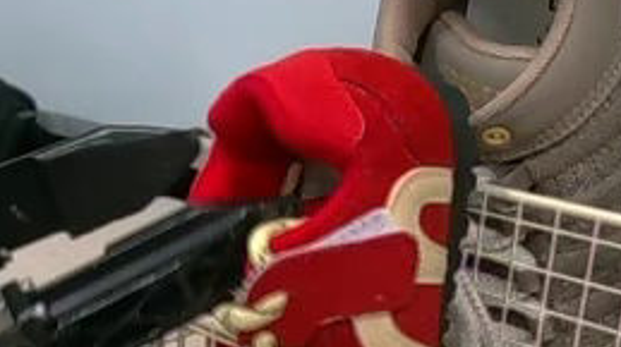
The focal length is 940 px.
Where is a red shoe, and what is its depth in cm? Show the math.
Position in the image: (348, 285)
Edges: (218, 311), (439, 343)
Size in pixels = √((439 - 218)² + (343 - 311)²) = 223 px
True size ≈ 5.9 cm
Distance from the camera = focal length · true size / size in pixels = 940 · 5.9 / 223 = 24.9 cm
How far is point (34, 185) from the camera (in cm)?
26.1
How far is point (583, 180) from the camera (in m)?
0.269
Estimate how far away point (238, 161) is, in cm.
24.8
